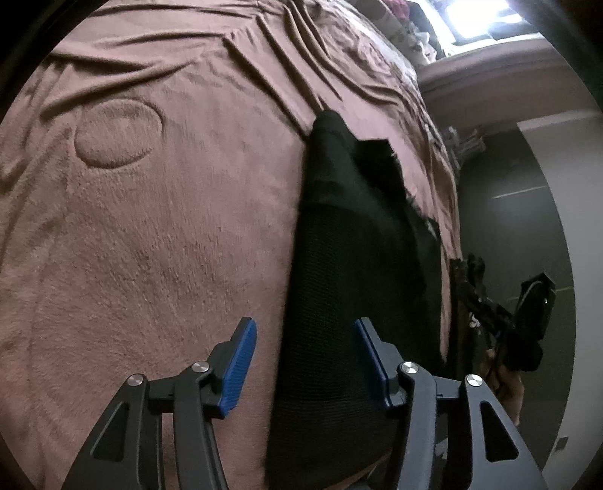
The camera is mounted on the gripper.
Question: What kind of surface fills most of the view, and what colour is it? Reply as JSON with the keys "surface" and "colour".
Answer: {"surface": "wrinkled fabric sheet", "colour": "pinkish brown"}

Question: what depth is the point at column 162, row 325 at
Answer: ~0.100 m

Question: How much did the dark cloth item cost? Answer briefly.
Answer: Can't tell from the photo

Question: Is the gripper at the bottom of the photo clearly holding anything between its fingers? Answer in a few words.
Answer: No, its fingers are open

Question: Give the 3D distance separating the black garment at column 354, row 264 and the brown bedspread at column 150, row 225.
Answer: ~0.142 m

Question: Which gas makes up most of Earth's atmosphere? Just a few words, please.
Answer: Nitrogen

